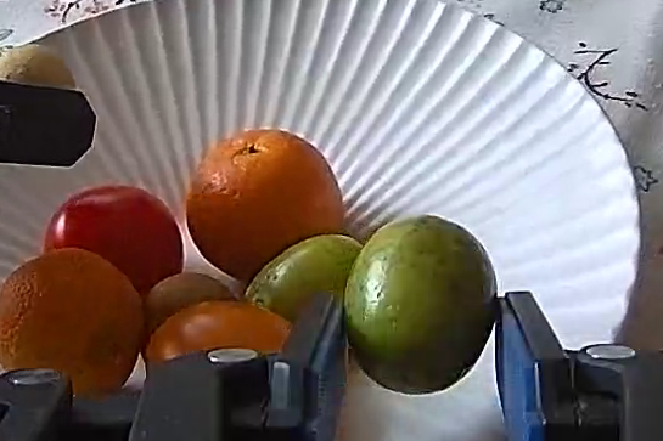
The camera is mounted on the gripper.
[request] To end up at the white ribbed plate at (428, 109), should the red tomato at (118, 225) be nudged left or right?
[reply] right
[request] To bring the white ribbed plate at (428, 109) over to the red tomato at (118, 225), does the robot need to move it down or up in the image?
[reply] down
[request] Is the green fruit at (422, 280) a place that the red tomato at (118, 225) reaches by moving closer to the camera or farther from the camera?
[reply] closer
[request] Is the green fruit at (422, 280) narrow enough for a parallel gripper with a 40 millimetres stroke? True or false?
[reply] true
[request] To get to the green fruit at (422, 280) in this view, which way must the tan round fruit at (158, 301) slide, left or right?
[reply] right
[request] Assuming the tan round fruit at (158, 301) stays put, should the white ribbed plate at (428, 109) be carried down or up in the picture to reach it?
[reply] down
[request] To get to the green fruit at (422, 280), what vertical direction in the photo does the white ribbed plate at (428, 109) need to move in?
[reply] down
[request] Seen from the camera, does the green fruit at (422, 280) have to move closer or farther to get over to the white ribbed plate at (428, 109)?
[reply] farther
